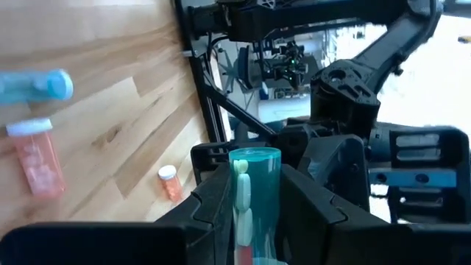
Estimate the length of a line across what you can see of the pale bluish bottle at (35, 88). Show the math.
Real size ≈ 2.4 cm
Opposite edges: (35, 71), (36, 101)
Size in the image = √((36 - 35)² + (101 - 71)²) = 30 px
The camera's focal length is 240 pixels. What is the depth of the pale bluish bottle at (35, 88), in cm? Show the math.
Distance from the camera = focal length × real size / size in the image = 240 × 2.4 / 30 = 19.2 cm
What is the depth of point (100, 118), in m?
0.272
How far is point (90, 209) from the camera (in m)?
0.252
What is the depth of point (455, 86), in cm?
282.5
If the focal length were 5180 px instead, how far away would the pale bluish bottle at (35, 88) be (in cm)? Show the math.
Distance from the camera = focal length × real size / size in the image = 5180 × 2.4 / 30 = 414.4 cm
